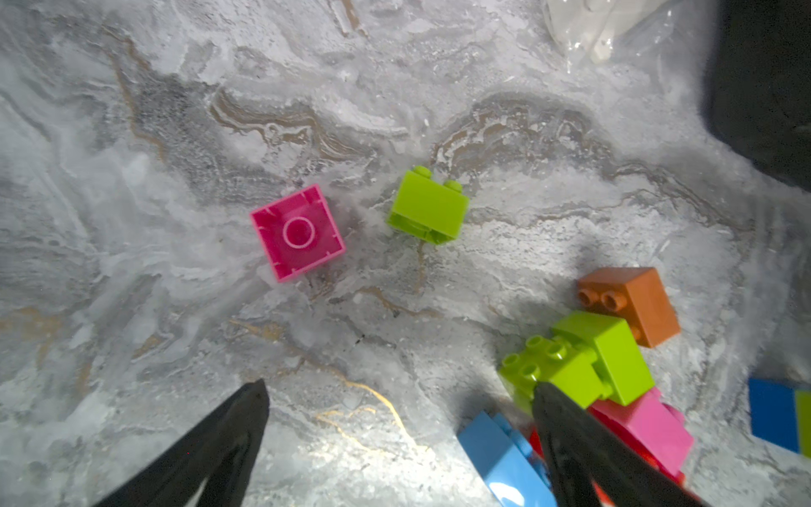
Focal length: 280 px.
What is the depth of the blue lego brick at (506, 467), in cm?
11.6
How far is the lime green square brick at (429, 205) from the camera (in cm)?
12.2
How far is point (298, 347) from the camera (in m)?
0.141
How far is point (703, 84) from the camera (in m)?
0.196
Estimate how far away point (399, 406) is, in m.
0.144
